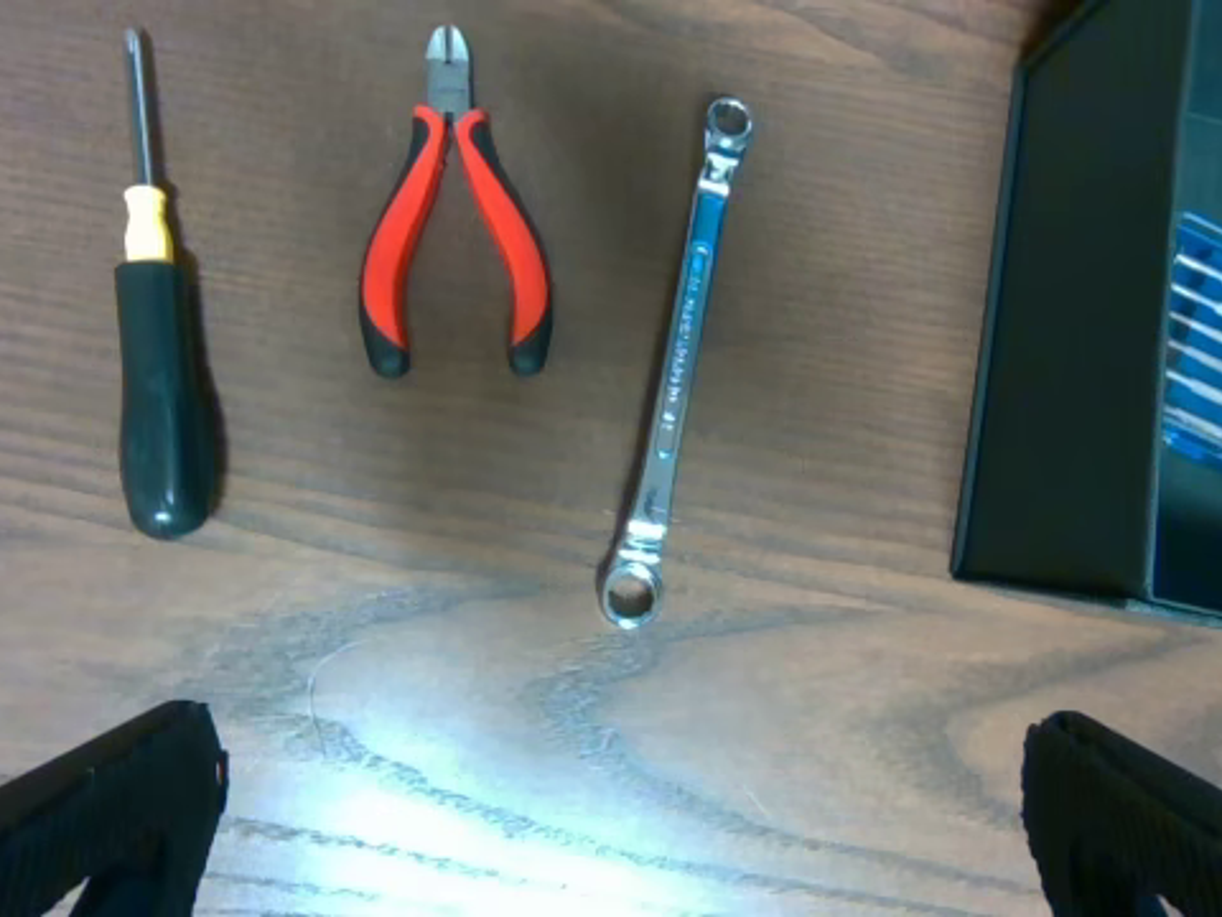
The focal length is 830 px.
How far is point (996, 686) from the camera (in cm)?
26.3
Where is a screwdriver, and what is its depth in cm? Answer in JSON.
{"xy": [166, 436], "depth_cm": 21.8}
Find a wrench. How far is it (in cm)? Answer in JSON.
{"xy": [630, 587], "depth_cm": 24.9}
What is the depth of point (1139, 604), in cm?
19.0
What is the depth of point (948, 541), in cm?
26.6
